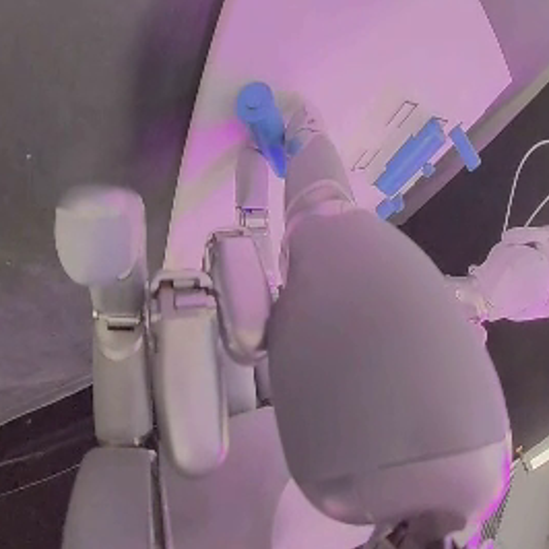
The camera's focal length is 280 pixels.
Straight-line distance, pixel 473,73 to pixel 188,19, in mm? 229
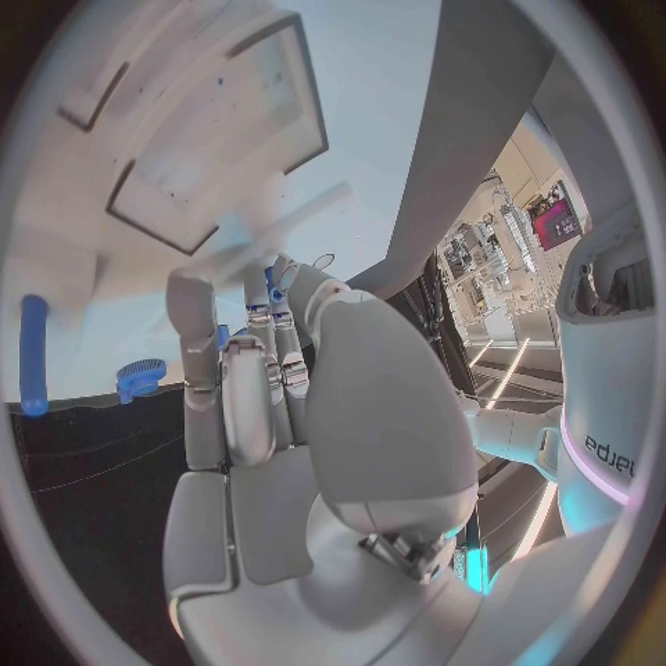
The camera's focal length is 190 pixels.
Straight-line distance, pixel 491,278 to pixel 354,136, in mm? 3824
